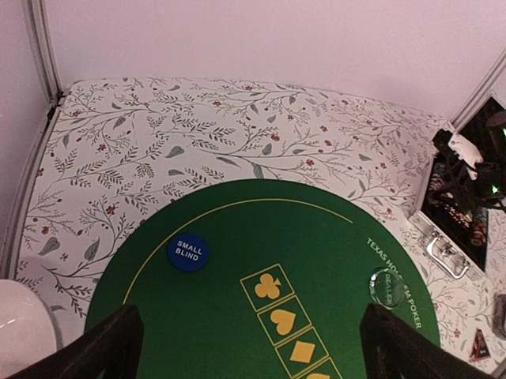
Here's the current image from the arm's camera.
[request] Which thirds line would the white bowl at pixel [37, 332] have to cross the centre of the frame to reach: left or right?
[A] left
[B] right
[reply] B
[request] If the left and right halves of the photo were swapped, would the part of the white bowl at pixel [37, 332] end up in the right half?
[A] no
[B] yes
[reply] B
